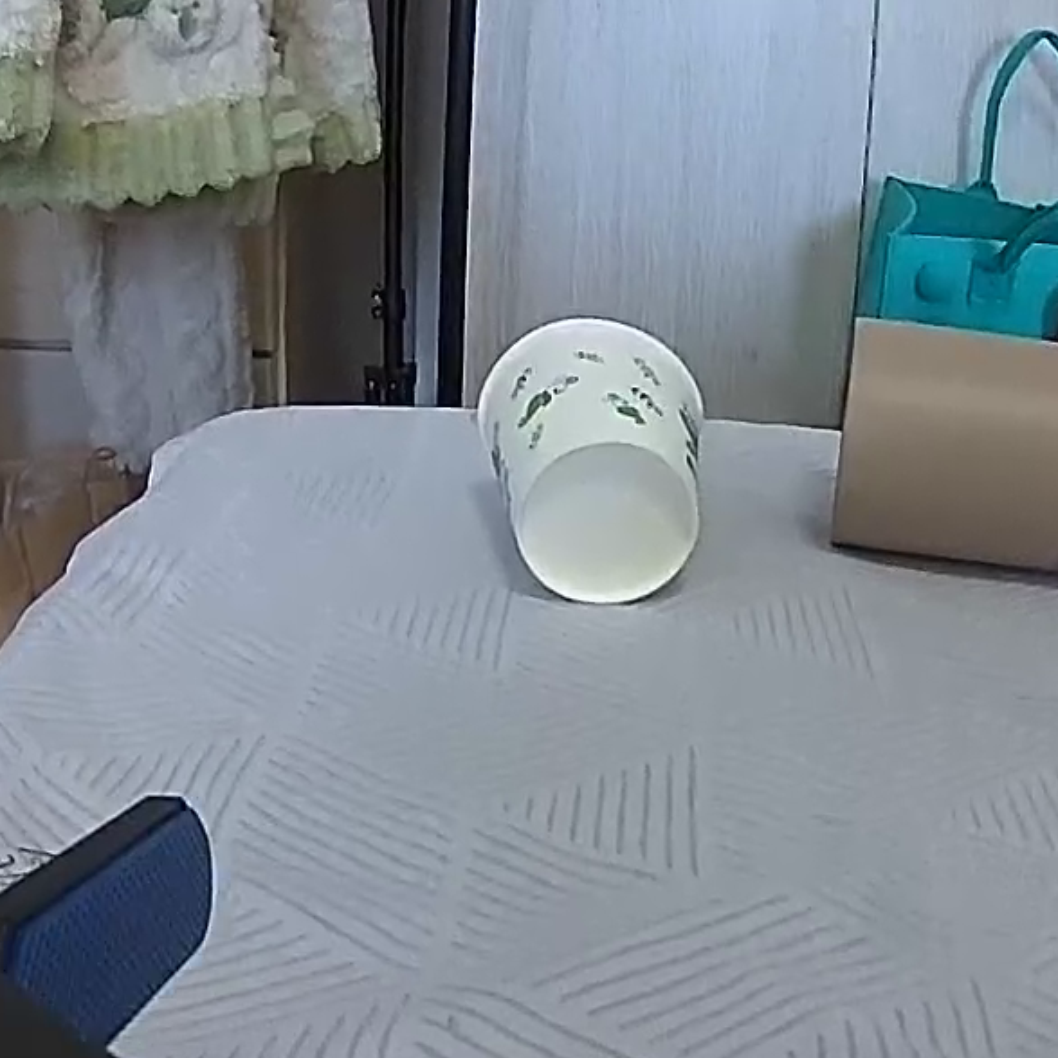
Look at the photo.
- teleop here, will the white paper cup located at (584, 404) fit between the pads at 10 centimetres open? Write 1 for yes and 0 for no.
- 1
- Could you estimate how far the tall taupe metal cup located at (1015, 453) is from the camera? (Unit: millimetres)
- 414 millimetres
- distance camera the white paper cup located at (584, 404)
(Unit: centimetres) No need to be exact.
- 40 centimetres
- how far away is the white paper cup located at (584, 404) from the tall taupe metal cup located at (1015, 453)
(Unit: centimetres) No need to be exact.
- 14 centimetres
